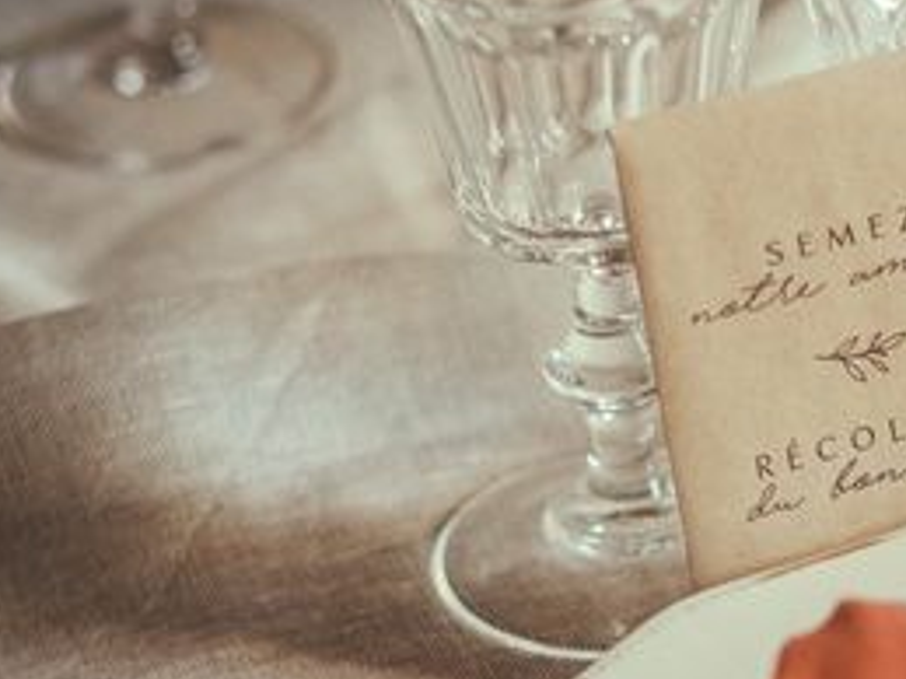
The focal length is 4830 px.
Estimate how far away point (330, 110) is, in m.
0.87
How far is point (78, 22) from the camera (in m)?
0.90
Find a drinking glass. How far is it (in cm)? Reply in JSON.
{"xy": [557, 40], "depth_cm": 70.6}
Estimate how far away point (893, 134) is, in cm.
70.2
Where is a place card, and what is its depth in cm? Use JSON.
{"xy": [844, 299], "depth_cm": 70.3}
